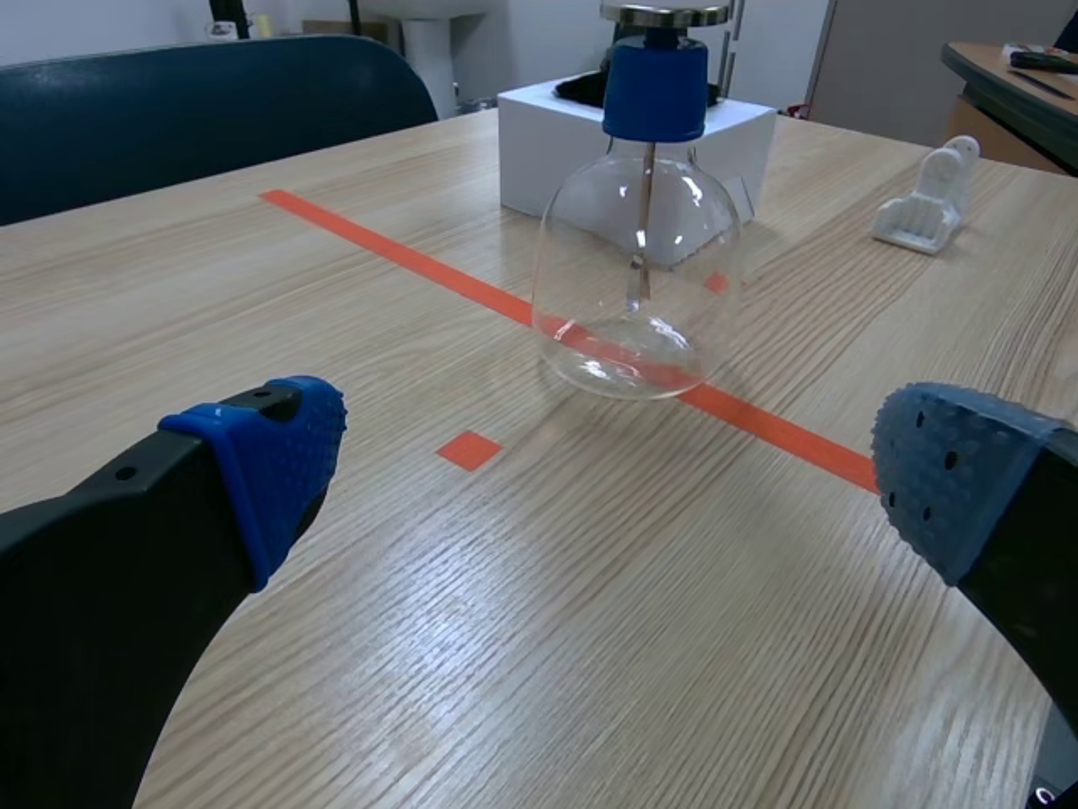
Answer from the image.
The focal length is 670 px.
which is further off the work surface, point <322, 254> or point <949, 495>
Point <949, 495> is higher.
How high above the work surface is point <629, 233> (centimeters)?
Its height is 8.4 cm.
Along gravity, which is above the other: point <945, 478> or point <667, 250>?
It's point <945, 478>.
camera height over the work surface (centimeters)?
It's 18.6 cm up.
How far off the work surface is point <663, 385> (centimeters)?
Its height is 2.2 cm.
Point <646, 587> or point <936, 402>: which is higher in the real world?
Point <936, 402> is higher.
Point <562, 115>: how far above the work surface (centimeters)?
It's 7.3 cm up.
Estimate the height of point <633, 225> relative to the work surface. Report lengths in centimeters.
It's 8.7 cm up.
